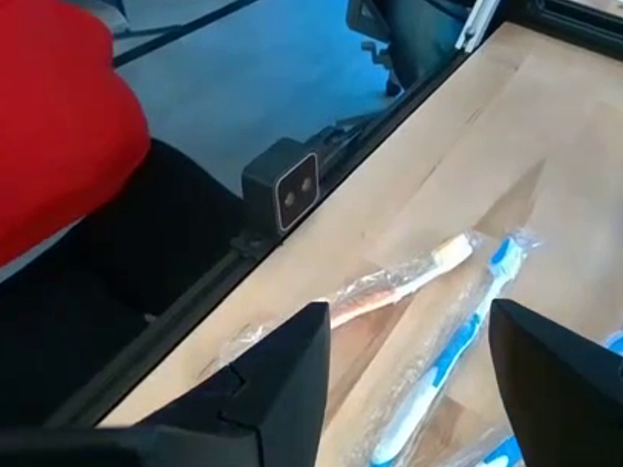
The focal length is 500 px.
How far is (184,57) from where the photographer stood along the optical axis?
201.6 cm

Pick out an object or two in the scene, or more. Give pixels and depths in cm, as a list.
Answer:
- orange brush [400,282]: 30.3 cm

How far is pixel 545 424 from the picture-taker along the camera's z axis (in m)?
0.076

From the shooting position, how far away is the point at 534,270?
0.318 meters

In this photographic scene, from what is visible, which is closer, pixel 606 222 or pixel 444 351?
pixel 444 351

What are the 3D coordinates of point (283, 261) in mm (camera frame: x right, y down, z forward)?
(-16, 17, 321)

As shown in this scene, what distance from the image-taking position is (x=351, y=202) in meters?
0.358

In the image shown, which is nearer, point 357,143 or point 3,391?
point 357,143

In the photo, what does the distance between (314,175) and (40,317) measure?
1.135 feet

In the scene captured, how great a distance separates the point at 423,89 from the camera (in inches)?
18.25

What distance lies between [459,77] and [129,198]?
1.280 ft

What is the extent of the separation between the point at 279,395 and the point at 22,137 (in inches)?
19.99

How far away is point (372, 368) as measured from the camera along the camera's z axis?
0.271 meters

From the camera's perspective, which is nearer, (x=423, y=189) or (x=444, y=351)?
(x=444, y=351)

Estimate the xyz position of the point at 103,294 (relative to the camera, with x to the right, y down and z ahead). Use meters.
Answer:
(-0.217, 0.065, 0.552)

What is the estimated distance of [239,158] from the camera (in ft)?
5.274

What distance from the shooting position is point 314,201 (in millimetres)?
341
